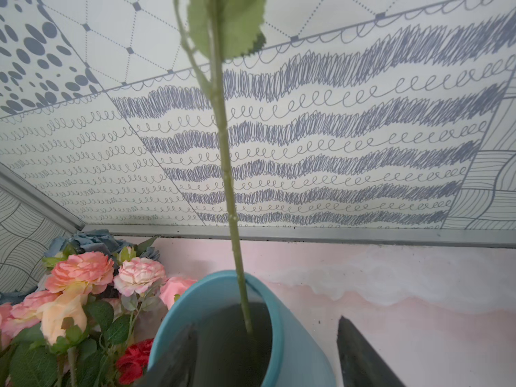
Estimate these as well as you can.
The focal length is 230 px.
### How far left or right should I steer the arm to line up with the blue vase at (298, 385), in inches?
Probably 0.7 in to the right.

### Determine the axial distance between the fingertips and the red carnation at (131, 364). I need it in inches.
4.1 in.

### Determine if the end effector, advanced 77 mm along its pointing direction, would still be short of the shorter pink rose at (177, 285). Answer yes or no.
yes

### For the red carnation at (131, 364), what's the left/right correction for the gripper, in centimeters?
For the red carnation at (131, 364): 16.3 cm to the left.

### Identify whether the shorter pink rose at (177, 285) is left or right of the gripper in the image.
The shorter pink rose at (177, 285)? left.

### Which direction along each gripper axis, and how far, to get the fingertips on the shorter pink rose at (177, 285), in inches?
The fingertips will meet the shorter pink rose at (177, 285) after a gripper-frame move of 5.0 in to the left, 6.3 in down and 7.2 in forward.

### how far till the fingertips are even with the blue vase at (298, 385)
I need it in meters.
Roughly 0.007 m.

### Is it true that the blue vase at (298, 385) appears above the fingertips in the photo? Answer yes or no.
No.

